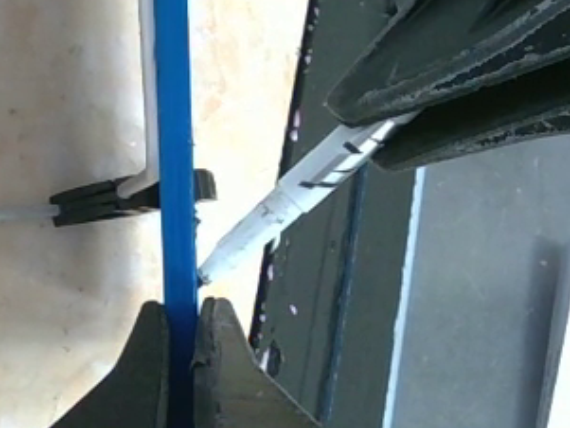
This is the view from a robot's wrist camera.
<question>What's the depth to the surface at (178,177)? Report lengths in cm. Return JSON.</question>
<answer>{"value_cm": 13.8}</answer>
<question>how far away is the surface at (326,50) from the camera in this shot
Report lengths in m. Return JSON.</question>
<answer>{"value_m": 0.475}</answer>
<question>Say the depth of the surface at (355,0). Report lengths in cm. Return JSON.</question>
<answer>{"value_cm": 50.0}</answer>
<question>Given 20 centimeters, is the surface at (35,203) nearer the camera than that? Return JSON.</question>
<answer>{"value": false}</answer>
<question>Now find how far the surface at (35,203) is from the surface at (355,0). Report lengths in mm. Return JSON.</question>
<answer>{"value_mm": 260}</answer>
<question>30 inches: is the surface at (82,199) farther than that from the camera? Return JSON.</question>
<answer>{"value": false}</answer>
